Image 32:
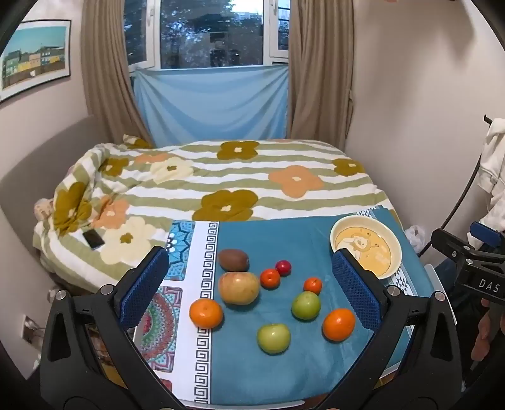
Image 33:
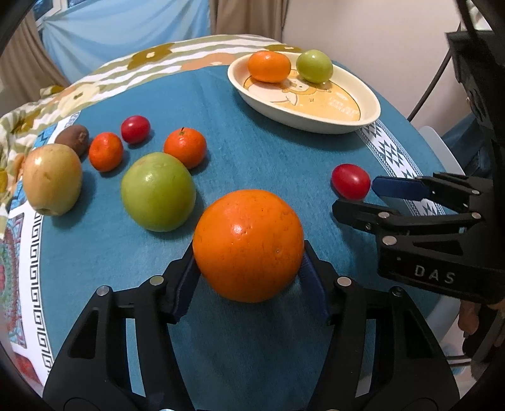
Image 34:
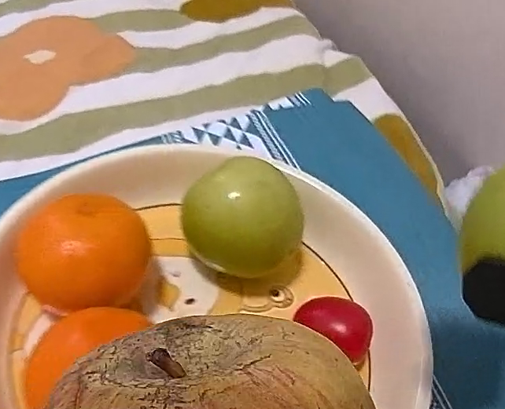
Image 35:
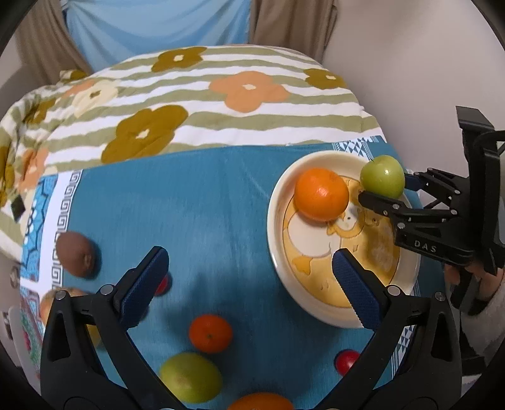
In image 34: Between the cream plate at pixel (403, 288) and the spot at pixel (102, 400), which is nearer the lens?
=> The spot at pixel (102, 400).
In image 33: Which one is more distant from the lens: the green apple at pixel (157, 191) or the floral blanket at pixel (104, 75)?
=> The floral blanket.
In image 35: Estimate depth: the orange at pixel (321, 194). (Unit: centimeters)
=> ~17 centimeters.
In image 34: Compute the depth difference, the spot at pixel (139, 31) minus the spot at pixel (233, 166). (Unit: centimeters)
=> ~55 centimeters.
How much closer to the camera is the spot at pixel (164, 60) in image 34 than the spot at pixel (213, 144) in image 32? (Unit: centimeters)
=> 60 centimeters.
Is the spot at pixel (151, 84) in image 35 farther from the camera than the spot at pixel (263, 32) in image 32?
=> No.
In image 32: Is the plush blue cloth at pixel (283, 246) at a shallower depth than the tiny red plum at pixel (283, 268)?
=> No.
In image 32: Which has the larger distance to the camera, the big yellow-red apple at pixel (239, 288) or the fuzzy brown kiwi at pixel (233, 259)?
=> The fuzzy brown kiwi.
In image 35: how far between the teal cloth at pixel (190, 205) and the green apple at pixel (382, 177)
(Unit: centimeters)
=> ~21 centimeters.
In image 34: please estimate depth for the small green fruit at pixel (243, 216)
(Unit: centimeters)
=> ~20 centimeters.
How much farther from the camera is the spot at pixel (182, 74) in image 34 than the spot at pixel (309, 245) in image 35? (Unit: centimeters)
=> 49 centimeters.
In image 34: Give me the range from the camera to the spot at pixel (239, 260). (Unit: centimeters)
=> ~20 centimeters.
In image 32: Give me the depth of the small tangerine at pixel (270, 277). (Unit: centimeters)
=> ~34 centimeters.
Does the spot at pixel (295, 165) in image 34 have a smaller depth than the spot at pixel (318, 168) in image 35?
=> No.
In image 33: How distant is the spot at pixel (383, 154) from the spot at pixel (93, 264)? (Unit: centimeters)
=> ~31 centimeters.
